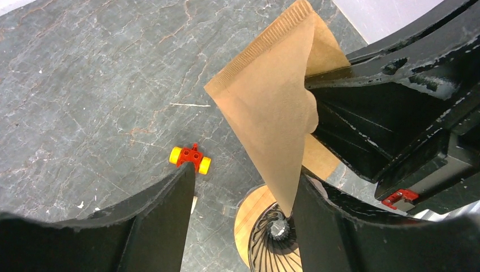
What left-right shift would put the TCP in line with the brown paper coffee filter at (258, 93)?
1.0 centimeters right
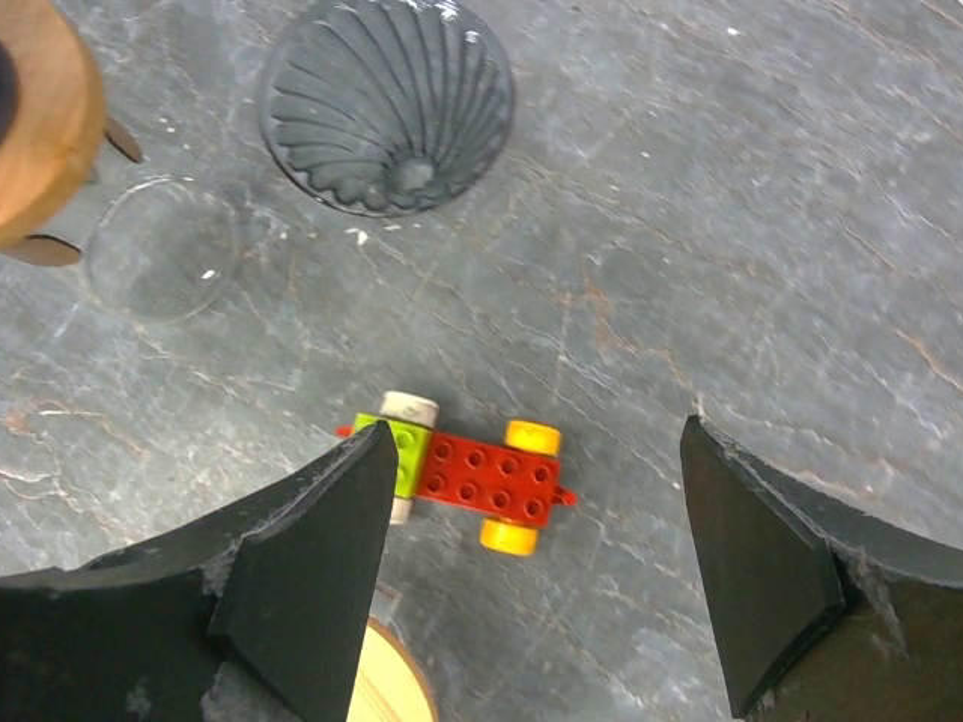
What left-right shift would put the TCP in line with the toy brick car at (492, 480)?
2.3 centimeters left
